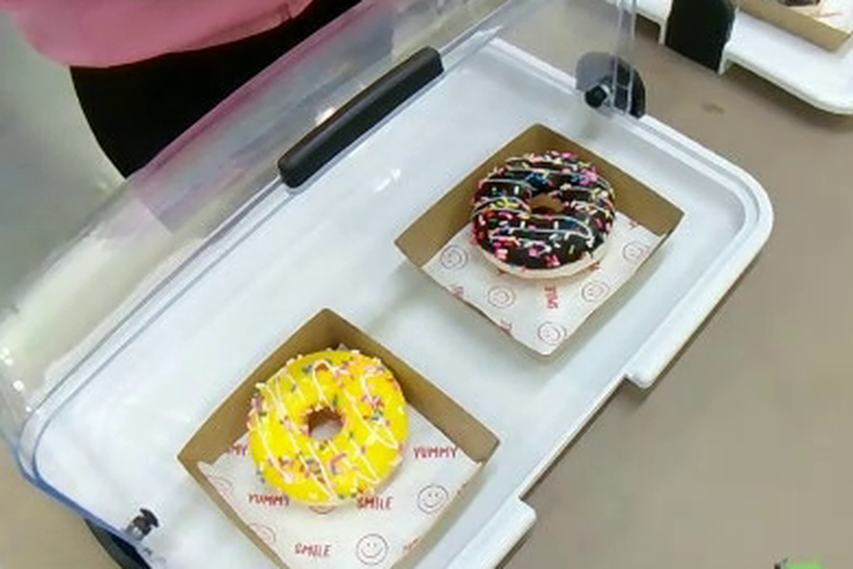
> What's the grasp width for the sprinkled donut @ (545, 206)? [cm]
9.0 cm
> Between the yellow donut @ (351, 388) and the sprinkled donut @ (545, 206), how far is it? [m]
0.168 m
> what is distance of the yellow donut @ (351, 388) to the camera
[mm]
442 mm
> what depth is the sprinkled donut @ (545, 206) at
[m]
0.497 m
